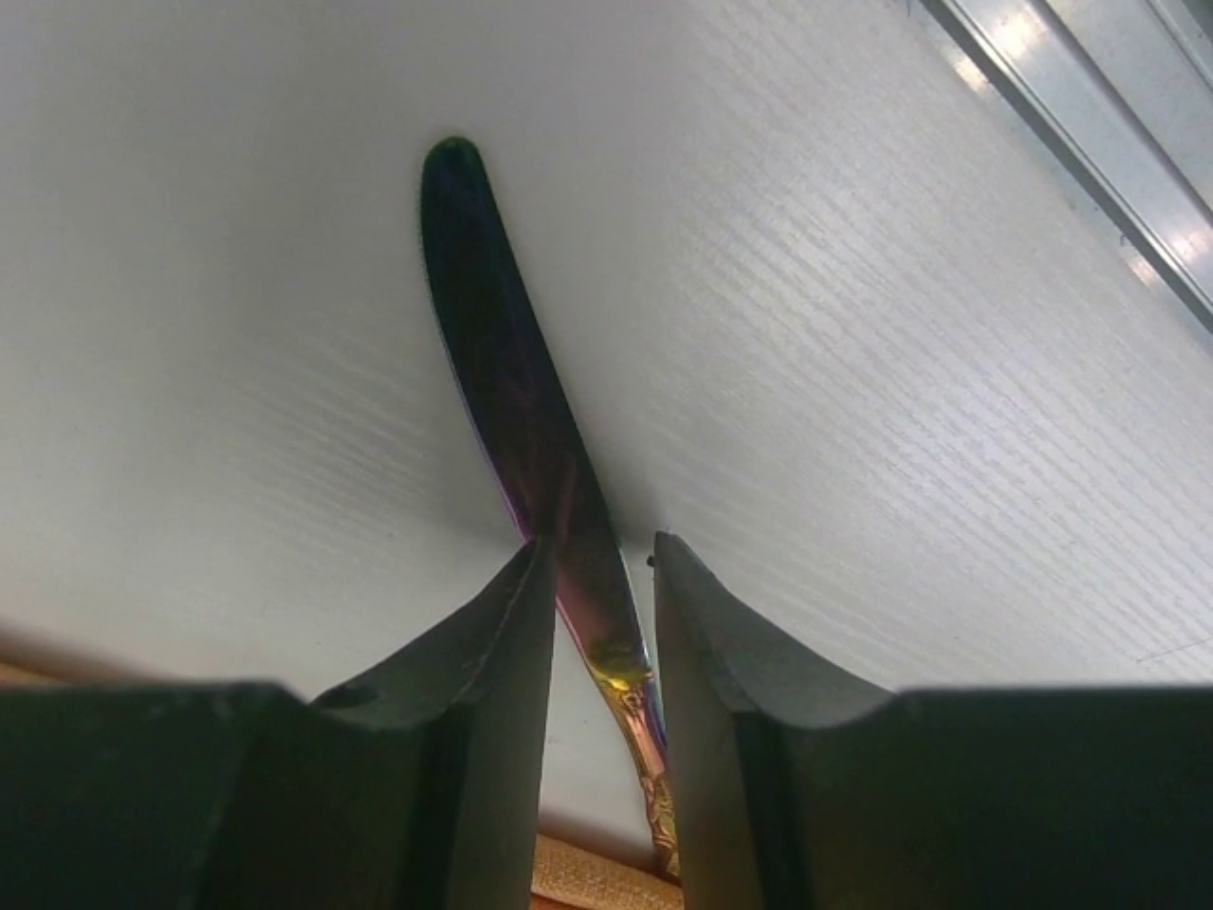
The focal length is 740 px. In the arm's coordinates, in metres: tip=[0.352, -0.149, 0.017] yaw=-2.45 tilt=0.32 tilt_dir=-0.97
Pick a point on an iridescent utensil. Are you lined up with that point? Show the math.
Iridescent utensil: pixel (503, 368)
Going straight down, the gripper lands at: (602, 552)
Offset right in the image ≈ -0.017 m
Offset up in the image ≈ 0.041 m
Image right, in the arm's axes = (cos(yaw), sin(yaw)) = (cos(-2.45), sin(-2.45)) = (-0.770, -0.638)
Image up, in the arm's axes = (-sin(yaw), cos(yaw)) = (0.638, -0.770)
Move = offset right × image right + offset up × image up = -0.017 × (-0.770, -0.638) + 0.041 × (0.638, -0.770) = (0.039, -0.021) m
Target = tip + move = (0.352, -0.149) + (0.039, -0.021) = (0.391, -0.170) m
Length of the move = √(0.039² + (-0.021)²) = 0.044 m
Lined up (within 0.02 m)? 0.044 ≥ 0.02, so no
